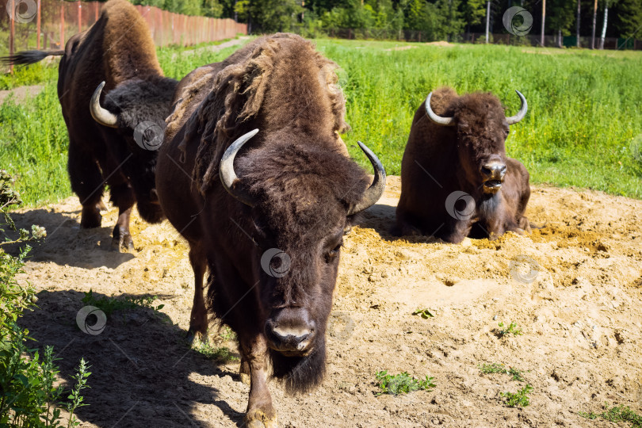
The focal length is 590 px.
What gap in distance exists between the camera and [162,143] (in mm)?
5332

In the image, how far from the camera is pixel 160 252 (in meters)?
6.71

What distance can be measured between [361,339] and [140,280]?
250 cm

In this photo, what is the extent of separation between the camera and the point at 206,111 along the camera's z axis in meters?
3.90

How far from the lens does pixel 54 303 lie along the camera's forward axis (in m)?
4.94

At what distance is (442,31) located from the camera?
59.5 metres

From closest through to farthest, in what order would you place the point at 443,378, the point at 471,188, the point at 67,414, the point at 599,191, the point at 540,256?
the point at 67,414
the point at 443,378
the point at 540,256
the point at 471,188
the point at 599,191

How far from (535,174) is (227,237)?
8.51 m

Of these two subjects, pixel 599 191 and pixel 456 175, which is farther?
pixel 599 191

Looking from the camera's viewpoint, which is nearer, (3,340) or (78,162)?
(3,340)

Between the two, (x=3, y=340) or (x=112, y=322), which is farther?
(x=112, y=322)

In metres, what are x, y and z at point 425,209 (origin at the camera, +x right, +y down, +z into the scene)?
(1.36, -0.06, 7.67)

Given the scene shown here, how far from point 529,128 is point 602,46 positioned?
46.3 m

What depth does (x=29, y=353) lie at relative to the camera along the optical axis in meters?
4.05

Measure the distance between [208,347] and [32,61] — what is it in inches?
272

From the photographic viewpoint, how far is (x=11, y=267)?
286 centimetres

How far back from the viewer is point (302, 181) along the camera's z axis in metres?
2.87

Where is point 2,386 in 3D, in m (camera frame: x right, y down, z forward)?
(-1.41, 0.76, 2.59)

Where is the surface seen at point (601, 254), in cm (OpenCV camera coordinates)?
(304, 44, 635)

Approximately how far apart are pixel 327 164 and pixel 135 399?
1.98m

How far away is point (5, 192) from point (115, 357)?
1.69 meters

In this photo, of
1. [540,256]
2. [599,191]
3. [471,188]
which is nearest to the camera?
[540,256]

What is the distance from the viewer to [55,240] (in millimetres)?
6918
